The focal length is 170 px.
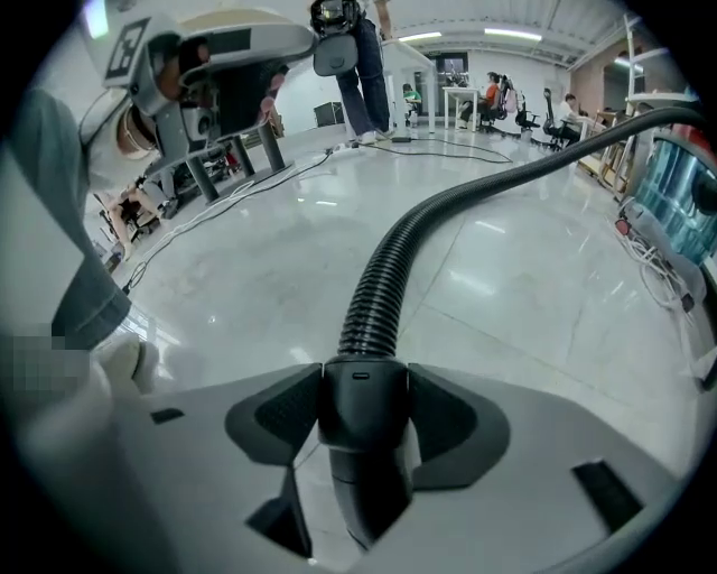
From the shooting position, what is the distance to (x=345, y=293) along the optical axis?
17.7 centimetres

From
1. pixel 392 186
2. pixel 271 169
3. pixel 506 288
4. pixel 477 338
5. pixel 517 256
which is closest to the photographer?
pixel 477 338

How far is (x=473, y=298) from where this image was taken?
0.15 metres

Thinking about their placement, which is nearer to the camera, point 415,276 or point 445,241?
point 415,276

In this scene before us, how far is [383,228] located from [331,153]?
64.3cm

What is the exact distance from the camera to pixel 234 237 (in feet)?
1.04

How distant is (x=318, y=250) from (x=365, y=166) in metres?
0.44

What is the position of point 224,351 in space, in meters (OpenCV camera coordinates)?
(-0.147, 0.076, 0.148)

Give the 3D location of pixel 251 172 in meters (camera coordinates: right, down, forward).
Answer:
(-0.763, -0.774, 0.952)

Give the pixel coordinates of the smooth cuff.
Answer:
(362, 403)

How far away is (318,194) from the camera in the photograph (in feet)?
1.25

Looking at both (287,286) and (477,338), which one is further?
(287,286)

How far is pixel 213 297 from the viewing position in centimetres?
20.4

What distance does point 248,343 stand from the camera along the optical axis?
15.2 centimetres

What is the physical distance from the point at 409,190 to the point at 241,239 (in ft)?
1.21

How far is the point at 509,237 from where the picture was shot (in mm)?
197

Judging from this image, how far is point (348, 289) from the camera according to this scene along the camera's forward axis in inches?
7.03

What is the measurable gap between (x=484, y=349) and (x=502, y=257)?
0.13 meters
